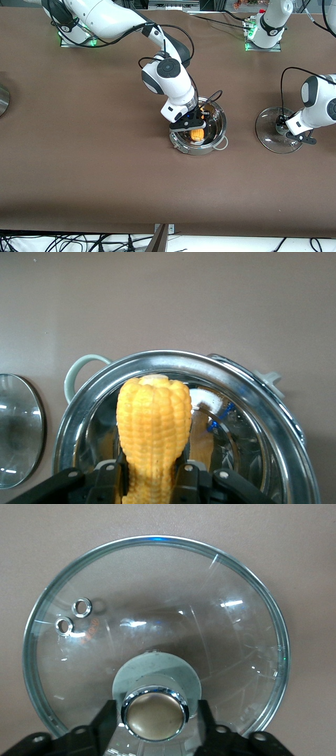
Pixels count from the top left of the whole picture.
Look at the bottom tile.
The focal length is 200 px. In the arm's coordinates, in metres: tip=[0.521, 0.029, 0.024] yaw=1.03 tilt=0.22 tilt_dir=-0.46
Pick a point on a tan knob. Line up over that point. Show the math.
Tan knob: at (156, 715)
Where the gripper would land: (156, 709)
Error right in the picture ≈ 0.002 m
Error up in the picture ≈ 0.023 m (as if seen from straight overhead; perspective puts the point's pixel below the landing spot)
Picture right, in the arm's axes = (cos(yaw), sin(yaw)) = (cos(1.03), sin(1.03)) = (0.515, 0.857)
Picture up, in the arm's axes = (-sin(yaw), cos(yaw)) = (-0.857, 0.515)
Move = error right · picture right + error up · picture up = 0.002 · (0.515, 0.857) + 0.023 · (-0.857, 0.515) = (-0.019, 0.014) m
New position = tip + move = (0.521, 0.029) + (-0.019, 0.014) = (0.502, 0.043) m
Distance to move = √((-0.019)² + 0.014²) = 0.024 m
Lined up to begin with (within 0.02 m)? 0.024 ≥ 0.02, so no
